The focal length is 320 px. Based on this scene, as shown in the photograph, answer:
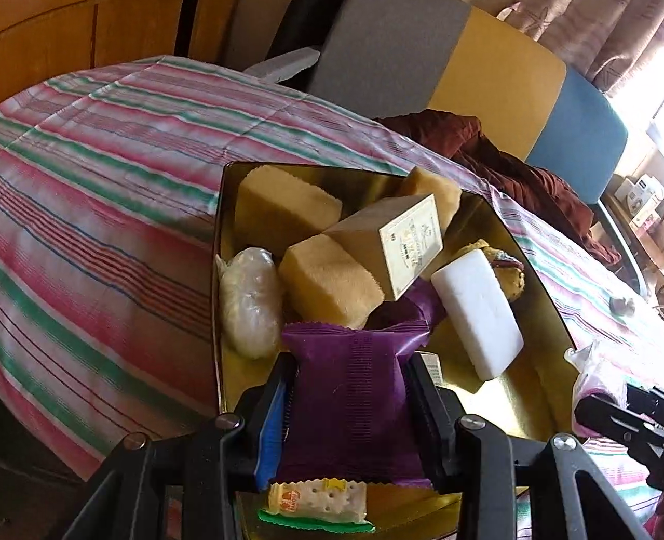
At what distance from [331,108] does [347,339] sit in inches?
19.21

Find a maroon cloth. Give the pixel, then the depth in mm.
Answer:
[511, 172], 593 mm

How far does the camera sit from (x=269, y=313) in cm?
18.8

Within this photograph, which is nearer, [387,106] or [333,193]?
[333,193]

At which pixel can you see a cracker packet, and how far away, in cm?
(316, 500), 13.3 cm

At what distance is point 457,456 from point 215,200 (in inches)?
11.21

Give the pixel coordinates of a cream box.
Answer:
(397, 239)

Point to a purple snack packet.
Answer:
[355, 411]

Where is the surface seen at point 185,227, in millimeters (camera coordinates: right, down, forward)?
(-127, -37, 255)

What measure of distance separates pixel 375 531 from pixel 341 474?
0.368ft

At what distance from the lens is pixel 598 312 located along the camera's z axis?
1.233 ft

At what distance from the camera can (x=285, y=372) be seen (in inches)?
3.94

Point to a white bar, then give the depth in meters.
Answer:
(477, 318), 0.222 meters

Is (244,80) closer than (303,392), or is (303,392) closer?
(303,392)

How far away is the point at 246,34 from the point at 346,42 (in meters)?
0.565

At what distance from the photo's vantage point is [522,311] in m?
0.276

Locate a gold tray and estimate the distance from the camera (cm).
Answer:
[539, 328], 25.5 cm

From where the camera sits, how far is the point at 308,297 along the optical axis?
186mm

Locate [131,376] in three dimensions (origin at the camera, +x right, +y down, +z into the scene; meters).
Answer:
(-0.128, 0.066, 0.166)

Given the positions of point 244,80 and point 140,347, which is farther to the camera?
point 244,80

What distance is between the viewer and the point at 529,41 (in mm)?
687

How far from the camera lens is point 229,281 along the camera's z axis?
191mm

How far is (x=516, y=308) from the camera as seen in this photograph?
0.922 ft
